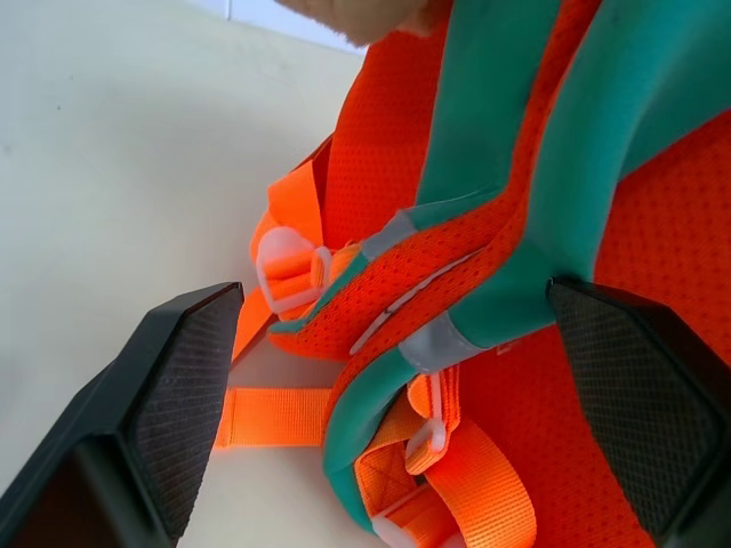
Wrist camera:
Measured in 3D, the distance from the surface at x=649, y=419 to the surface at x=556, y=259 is 34 millimeters.
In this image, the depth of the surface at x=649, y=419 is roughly 70 millimeters.
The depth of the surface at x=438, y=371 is 114 millimeters.
